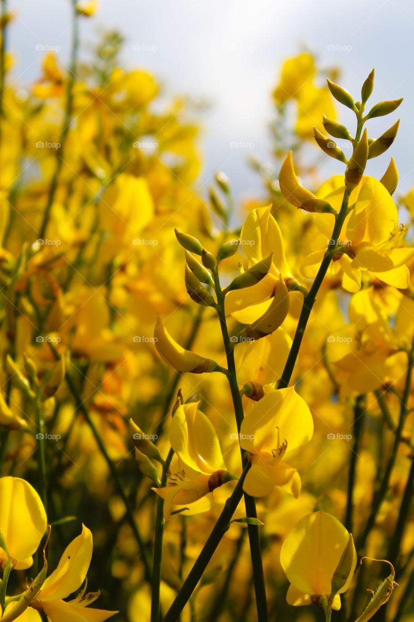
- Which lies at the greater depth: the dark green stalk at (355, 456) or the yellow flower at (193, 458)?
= dark green stalk
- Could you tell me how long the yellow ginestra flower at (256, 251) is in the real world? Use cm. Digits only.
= 2.7
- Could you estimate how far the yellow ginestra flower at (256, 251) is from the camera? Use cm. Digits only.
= 19.5
